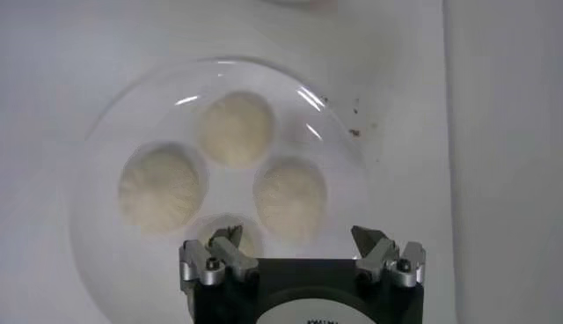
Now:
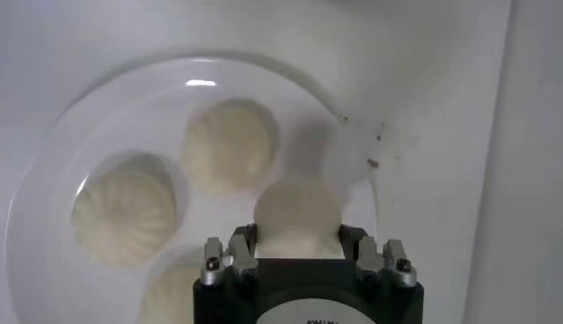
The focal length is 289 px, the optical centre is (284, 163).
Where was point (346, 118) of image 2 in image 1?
[326, 99]
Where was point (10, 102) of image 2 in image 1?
[60, 114]
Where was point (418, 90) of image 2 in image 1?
[381, 70]
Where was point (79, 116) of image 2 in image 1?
[117, 115]
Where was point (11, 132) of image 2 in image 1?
[62, 137]
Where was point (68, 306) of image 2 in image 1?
[121, 271]
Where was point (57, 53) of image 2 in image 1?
[92, 72]
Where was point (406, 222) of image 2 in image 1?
[390, 177]
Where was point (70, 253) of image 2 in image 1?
[118, 227]
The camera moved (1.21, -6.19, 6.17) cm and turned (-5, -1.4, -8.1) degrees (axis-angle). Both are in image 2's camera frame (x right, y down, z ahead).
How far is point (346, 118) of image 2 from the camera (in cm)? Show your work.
In image 1: (326, 99)
Lens distortion: small
Without the rotation = (326, 99) rotated by (5, 1.4, 8.1) degrees = (345, 79)
Shift in y = 79 - 118 = -39 px
Pixels from centre = 79 - 163 = -84 px
Depth = (focal length * move down - pixels from centre * move ahead) / shift = (289 * (-6.19) - (-84) * 6.17) / (-39) = (-1788.91 - (-518.28)) / (-39) = -1270.63 / (-39) = 32.6 cm
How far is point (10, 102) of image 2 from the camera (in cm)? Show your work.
In image 1: (60, 114)
Lens distortion: small
Without the rotation = (60, 114) rotated by (5, 1.4, 8.1) degrees = (77, 58)
Shift in x = 77 - 10 = 67 px
Pixels from centre = 77 - 284 = -207 px
Depth = (focal length * move right - pixels from centre * move ahead) / shift = (289 * 1.21 - (-207) * 6.17) / 67 = (349.69 - (-1277.19)) / 67 = 1626.88 / 67 = 24.3 cm
